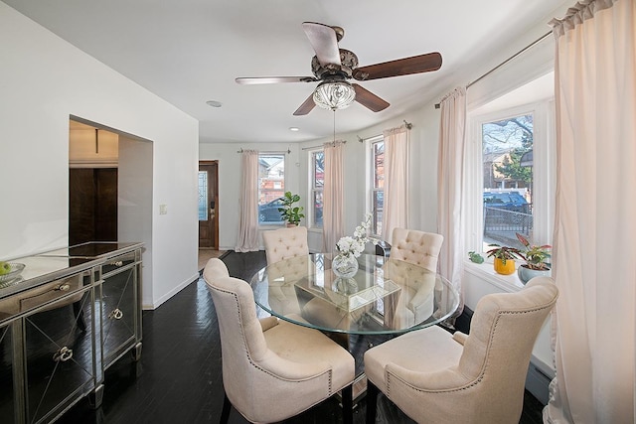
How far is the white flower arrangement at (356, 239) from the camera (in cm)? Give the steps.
Edge pixels: (336, 249), (371, 216)
True size ≈ 37.0 cm
Size in pixels = √((371 − 336)² + (249 − 216)²) = 48 px
Focal length ≈ 250 px
Distance from the camera = focal length × true size / size in pixels = 250 × 37.0 / 48 = 192.7 cm
